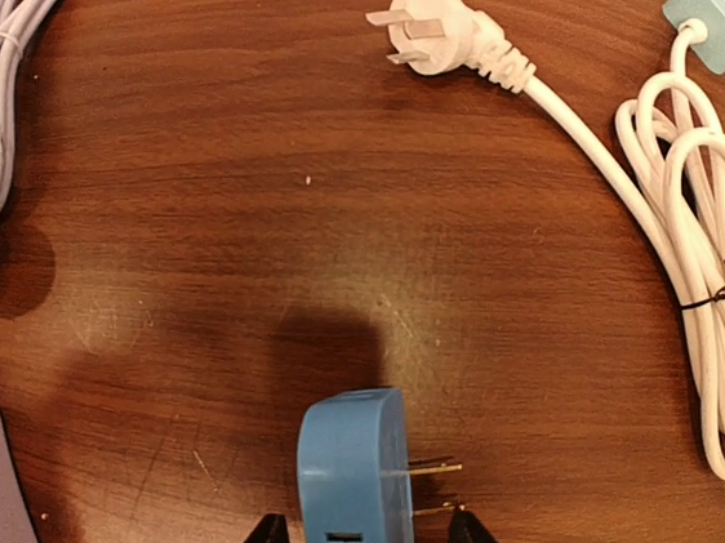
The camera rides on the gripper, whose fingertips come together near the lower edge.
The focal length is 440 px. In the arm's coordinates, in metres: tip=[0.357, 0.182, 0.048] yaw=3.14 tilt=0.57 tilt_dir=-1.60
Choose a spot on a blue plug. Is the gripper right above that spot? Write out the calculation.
Blue plug: pixel (352, 459)
Where the gripper would land: (368, 535)
Error right in the picture ~ -0.003 m
Error up in the picture ~ 0.022 m
Picture right, in the arm's axes = (cos(yaw), sin(yaw)) = (cos(3.14), sin(3.14)) = (-1.000, 0.002)
Picture up, in the arm's axes = (-sin(yaw), cos(yaw)) = (-0.002, -1.000)
Move = error right * picture right + error up * picture up = -0.003 * (-1.000, 0.002) + 0.022 * (-0.002, -1.000) = (0.003, -0.022) m
Goal = tip + move = (0.357, 0.182) + (0.003, -0.022) = (0.360, 0.160) m
Distance to move = sqrt(0.003**2 + (-0.022)**2) = 0.022 m
Lined up (within 0.02 m)? 0.022 >= 0.02, so no
